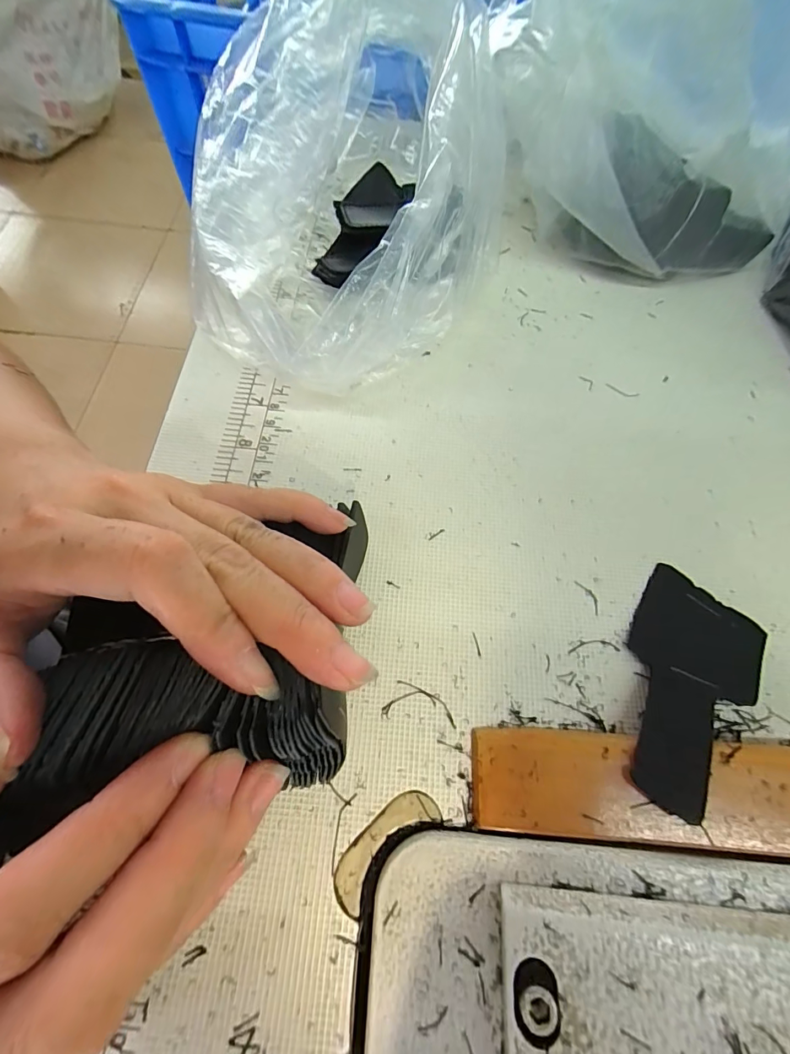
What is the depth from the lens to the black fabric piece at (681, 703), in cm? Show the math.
Edge pixels: (721, 603), (636, 789)
True span parallel to the image plane ≈ 7.8 cm
Span in the image = sqrt((721 - 636)^2 + (789 - 603)^2) = 205 px
Focal length ≈ 430 px
Depth = focal length * true span / span in the image = 430 * 7.8 / 205 = 16.4 cm
